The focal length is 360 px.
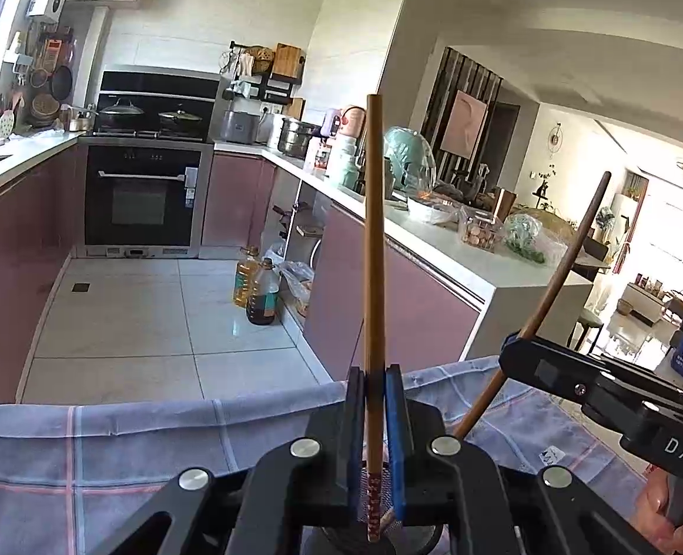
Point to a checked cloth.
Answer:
[75, 469]

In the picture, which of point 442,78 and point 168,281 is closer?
point 168,281

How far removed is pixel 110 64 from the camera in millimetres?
1853

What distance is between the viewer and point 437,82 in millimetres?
3124

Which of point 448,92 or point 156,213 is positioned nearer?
point 156,213

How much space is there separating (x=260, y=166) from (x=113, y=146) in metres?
0.968

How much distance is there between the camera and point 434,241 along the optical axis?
941 mm

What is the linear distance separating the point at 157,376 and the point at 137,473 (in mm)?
1213

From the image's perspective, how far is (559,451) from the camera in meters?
0.404

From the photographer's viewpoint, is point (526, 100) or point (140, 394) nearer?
point (140, 394)

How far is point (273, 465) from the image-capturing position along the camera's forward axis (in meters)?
0.074

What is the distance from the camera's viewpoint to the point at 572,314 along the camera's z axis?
97.2 centimetres

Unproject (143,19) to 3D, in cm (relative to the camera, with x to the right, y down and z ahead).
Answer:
(-146.9, -183.1, 180.2)

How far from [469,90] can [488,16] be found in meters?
1.174

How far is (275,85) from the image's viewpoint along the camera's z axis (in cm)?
247.0

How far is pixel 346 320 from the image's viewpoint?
127.6 centimetres

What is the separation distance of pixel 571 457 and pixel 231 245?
2.328 meters

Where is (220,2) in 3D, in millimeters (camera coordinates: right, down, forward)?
(-944, -2015, 1981)
